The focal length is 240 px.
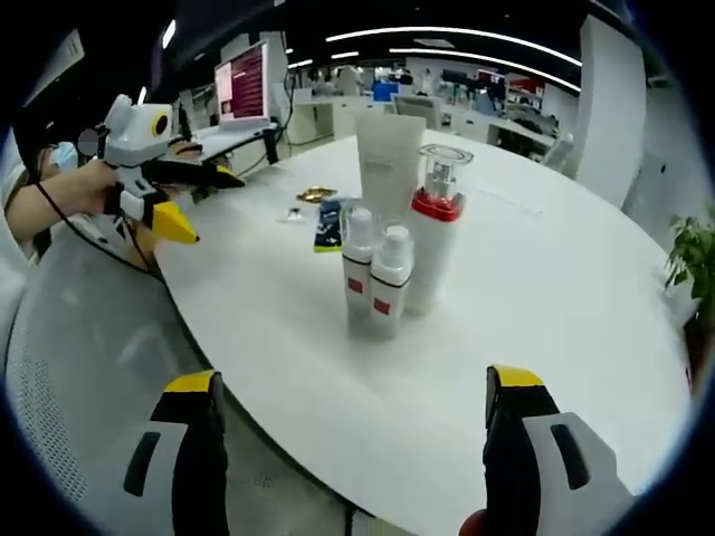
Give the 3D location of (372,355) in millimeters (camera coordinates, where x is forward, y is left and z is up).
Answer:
(218, -19, -83)

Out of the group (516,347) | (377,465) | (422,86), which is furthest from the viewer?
(422,86)

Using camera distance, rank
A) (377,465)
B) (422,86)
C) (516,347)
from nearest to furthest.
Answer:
(377,465)
(516,347)
(422,86)

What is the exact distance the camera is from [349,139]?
2.704 ft

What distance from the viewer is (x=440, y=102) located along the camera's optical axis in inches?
60.15

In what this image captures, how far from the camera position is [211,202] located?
0.50 meters

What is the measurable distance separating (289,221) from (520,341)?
1.272 feet

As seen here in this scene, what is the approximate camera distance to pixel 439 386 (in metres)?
0.19

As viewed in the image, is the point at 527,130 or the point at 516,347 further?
the point at 527,130

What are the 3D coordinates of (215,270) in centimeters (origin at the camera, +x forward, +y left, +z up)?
(31.6, 21.0, -0.2)

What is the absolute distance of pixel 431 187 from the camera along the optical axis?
163 millimetres

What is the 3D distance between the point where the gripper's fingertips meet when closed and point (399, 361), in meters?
0.10

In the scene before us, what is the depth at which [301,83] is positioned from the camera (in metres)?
3.57

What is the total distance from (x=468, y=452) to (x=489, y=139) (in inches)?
98.83

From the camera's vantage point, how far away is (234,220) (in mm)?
419

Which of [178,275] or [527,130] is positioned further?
[527,130]

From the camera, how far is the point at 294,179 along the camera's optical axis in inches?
21.23

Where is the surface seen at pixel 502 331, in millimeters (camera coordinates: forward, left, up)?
(222, -167, -69)

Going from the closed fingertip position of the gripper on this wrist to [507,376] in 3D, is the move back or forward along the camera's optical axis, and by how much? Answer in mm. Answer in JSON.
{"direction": "back", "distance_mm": 49}

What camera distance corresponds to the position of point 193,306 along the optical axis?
26.7cm

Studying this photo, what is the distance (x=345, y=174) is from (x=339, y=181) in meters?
0.04

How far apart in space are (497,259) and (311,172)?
0.47m

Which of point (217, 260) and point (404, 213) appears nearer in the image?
point (404, 213)

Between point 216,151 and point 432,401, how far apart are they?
0.60m

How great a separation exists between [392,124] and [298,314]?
0.695 ft

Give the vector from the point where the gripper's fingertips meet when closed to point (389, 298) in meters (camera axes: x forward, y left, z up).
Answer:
(0.056, -0.017, 0.033)

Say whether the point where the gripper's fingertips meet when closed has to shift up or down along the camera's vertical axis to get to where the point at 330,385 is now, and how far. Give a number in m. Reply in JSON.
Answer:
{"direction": "down", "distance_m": 0.051}
